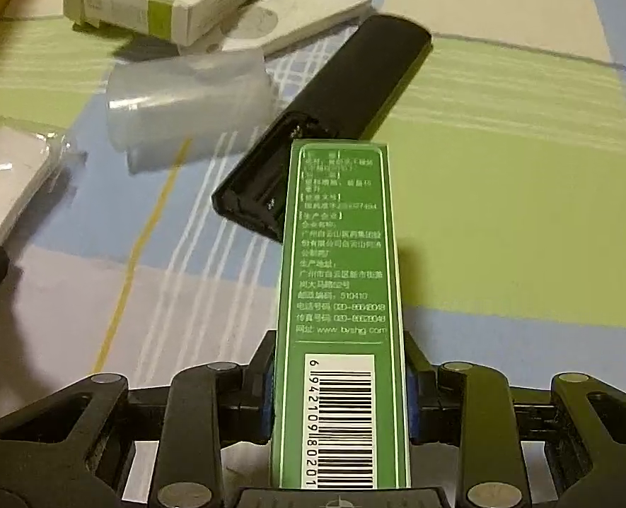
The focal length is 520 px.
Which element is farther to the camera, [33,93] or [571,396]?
[33,93]

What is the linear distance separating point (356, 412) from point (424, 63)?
0.218 meters

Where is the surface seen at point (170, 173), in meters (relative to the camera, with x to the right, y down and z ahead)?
(-0.065, -0.036, 0.232)

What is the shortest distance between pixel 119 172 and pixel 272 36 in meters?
0.108

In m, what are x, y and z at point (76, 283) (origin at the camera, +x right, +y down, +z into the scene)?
(-0.097, 0.013, 0.202)

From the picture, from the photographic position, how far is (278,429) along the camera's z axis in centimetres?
10.1

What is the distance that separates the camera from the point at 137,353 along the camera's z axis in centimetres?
18.6

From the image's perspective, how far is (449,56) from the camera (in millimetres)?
269

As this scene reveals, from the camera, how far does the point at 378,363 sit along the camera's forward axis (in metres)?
0.109

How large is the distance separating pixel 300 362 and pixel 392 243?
0.037 meters

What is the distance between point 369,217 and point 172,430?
7.4 centimetres

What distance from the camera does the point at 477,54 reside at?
270 mm

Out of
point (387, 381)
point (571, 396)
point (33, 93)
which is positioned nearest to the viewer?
point (571, 396)

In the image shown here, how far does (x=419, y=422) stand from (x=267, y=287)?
0.112m

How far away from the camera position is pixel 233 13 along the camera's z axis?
27.6cm

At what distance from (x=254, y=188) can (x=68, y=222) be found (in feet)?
0.286

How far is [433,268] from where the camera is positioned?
0.202 meters

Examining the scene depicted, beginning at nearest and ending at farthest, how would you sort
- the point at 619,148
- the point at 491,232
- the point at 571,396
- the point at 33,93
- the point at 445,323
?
the point at 571,396
the point at 445,323
the point at 491,232
the point at 619,148
the point at 33,93

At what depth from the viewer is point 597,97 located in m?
0.251

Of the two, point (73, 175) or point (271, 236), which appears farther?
point (73, 175)

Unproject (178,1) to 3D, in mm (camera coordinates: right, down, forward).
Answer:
(-67, -122, 232)

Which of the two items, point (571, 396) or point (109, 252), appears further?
point (109, 252)

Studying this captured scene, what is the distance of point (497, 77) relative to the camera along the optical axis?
0.851 ft
